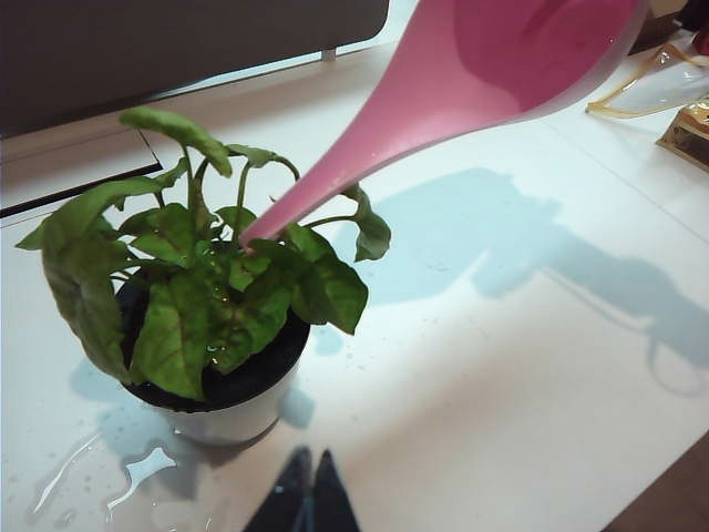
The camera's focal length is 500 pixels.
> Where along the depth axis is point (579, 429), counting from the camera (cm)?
~45.5 cm
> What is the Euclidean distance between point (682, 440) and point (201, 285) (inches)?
~17.7 in
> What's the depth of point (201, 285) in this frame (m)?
~0.254 m
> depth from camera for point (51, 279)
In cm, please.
~20.9 cm
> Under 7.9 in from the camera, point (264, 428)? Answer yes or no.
no
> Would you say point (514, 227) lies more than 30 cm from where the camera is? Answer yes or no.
yes
